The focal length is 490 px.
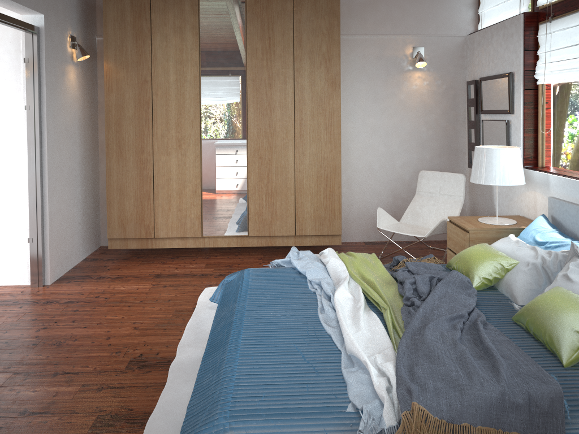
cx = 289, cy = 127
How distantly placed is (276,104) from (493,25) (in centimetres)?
216

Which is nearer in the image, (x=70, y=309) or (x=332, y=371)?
(x=332, y=371)

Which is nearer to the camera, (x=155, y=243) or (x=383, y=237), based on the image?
(x=155, y=243)

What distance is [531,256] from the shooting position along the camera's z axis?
2.91 m

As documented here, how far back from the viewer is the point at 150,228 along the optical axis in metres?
4.61

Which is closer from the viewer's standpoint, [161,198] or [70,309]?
[70,309]

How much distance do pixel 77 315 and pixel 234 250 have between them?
1.84m

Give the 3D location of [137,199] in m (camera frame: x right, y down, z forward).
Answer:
(-1.42, 0.67, 4.60)

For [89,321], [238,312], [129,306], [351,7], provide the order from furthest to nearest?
1. [351,7]
2. [129,306]
3. [89,321]
4. [238,312]

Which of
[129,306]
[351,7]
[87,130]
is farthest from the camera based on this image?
[351,7]

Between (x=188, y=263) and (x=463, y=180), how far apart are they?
2667 millimetres

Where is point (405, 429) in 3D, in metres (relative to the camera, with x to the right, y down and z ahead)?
(0.38, 1.00, 1.63)

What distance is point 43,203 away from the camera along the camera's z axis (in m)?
3.99

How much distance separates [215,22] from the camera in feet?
15.1

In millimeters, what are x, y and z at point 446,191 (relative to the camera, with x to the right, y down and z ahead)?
(1497, 606, 4691)

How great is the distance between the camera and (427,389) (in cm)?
170

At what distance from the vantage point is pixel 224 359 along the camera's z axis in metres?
2.19

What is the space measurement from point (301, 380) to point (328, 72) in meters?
3.07

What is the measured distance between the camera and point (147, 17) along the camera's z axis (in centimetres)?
456

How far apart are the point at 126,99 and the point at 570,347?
386cm

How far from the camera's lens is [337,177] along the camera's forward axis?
4.65 meters

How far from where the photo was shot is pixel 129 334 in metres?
3.10

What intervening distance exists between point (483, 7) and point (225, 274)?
3657 millimetres
